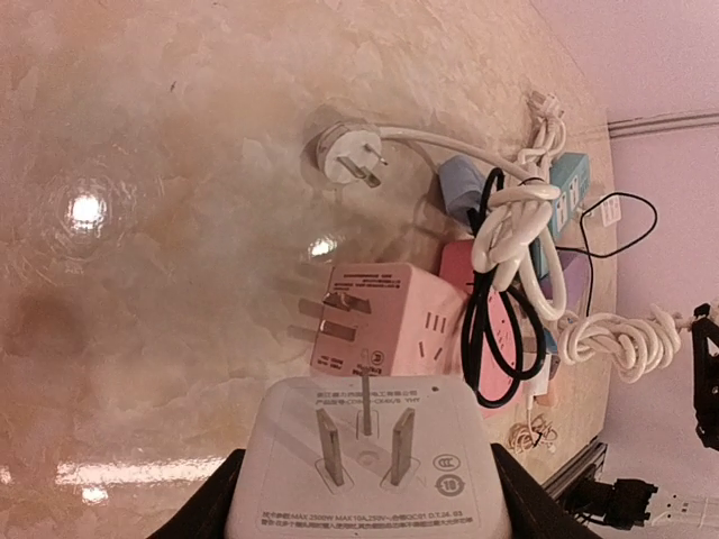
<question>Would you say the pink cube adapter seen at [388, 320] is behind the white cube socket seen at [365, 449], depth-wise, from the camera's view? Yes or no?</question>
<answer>Yes.</answer>
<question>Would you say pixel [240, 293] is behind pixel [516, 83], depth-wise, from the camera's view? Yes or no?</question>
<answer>No.</answer>
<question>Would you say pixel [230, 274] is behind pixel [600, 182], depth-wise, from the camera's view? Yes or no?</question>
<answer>No.</answer>
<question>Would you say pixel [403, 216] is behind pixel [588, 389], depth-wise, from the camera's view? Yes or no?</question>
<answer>No.</answer>
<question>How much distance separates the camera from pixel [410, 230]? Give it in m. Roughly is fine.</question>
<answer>0.27 metres.</answer>
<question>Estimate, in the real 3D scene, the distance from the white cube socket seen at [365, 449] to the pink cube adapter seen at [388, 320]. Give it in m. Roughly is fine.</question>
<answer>0.10 metres.</answer>
